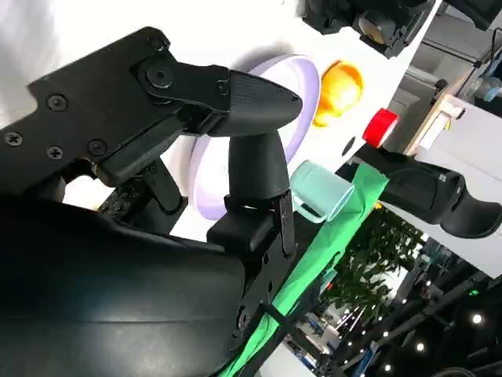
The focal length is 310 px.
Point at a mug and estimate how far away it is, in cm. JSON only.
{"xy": [325, 192], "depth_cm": 52.4}
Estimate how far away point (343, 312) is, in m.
3.93
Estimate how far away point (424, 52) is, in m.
2.02
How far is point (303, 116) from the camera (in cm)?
38.2
